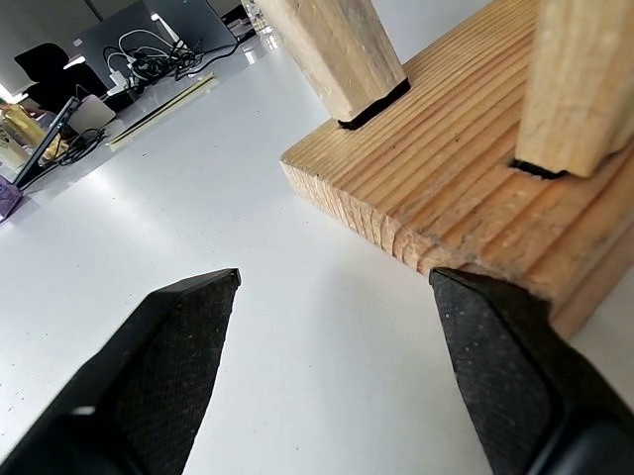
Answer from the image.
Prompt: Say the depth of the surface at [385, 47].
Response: 15.5 centimetres

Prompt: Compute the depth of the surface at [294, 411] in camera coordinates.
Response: 9.9 centimetres

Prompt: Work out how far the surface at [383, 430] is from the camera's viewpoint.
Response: 8.6 centimetres

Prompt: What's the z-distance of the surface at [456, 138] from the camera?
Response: 12.7 centimetres

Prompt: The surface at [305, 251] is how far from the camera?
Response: 15.3 centimetres

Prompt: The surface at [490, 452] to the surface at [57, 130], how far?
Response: 87.7 centimetres

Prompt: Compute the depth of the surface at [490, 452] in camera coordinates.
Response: 6.6 centimetres

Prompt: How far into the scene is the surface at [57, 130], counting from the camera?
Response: 62.7 centimetres

